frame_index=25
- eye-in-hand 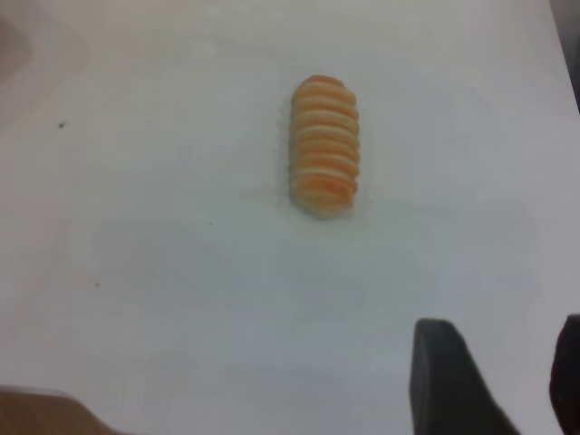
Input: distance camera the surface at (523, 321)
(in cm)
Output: 45.5 cm.
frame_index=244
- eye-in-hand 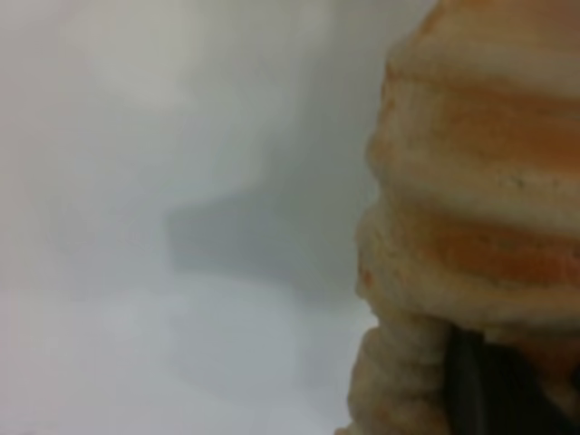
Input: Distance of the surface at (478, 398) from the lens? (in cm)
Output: 9.0 cm.
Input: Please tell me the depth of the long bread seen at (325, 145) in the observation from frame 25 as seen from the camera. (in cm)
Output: 47.9 cm.
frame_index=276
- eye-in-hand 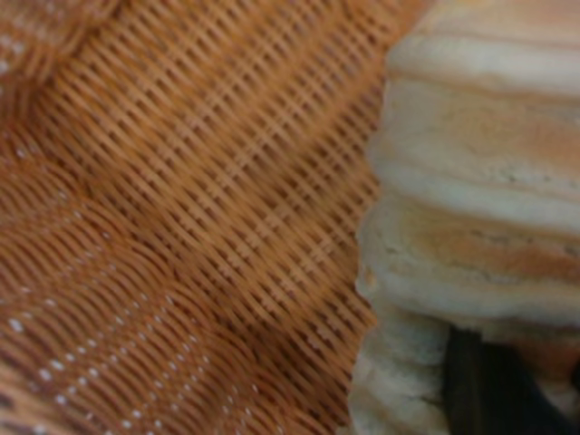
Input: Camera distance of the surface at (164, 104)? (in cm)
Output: 22.8 cm.
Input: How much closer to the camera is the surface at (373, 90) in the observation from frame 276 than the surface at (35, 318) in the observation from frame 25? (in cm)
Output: 20.3 cm.
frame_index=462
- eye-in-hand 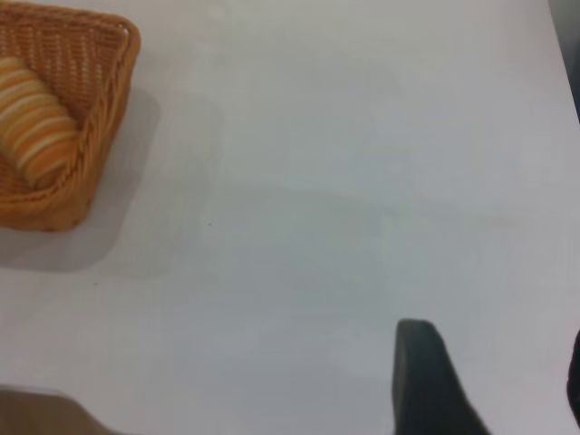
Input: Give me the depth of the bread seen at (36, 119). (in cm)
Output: 44.8 cm.
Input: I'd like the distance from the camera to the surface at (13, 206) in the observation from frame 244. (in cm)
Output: 16.2 cm.
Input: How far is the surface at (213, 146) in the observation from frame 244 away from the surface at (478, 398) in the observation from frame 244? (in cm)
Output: 10.4 cm.
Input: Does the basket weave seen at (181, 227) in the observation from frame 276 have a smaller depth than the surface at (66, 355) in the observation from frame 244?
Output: No.
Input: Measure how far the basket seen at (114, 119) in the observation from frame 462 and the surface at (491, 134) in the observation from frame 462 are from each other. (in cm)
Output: 36.4 cm.
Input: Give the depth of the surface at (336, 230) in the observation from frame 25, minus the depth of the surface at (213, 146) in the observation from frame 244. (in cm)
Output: 32.4 cm.
